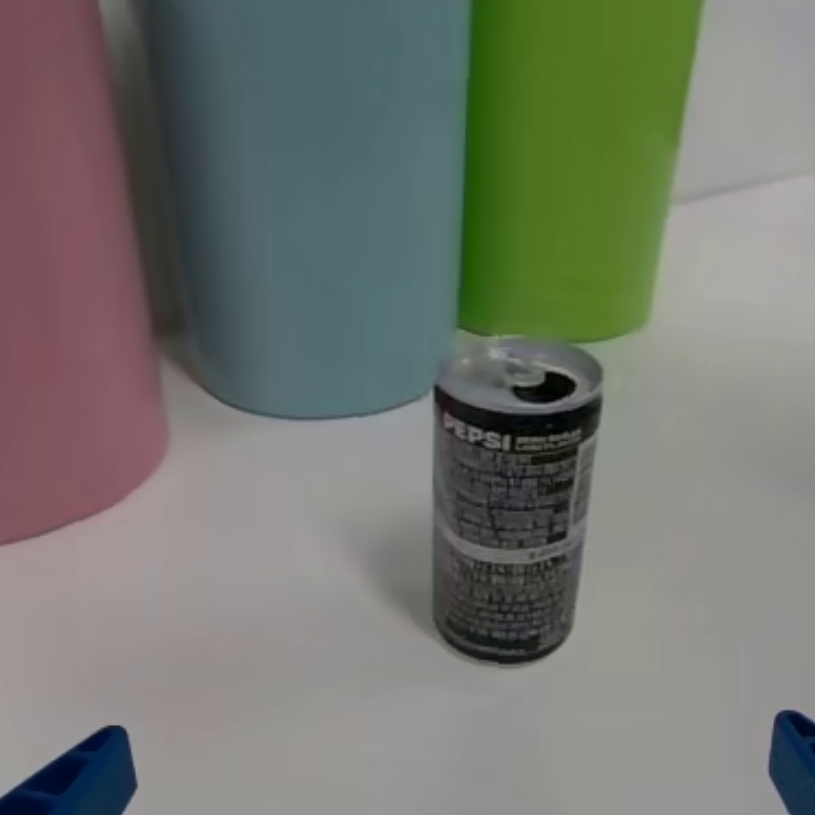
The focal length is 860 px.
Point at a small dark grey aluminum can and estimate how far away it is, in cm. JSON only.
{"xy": [516, 501], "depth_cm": 26.2}
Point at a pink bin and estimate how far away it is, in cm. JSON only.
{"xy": [25, 217], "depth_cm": 30.1}
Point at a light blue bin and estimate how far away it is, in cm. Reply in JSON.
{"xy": [300, 151], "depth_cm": 36.9}
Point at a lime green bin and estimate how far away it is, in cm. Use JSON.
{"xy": [582, 114], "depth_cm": 45.2}
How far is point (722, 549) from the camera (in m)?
0.359
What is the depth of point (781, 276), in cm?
63.6
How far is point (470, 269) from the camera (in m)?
0.515
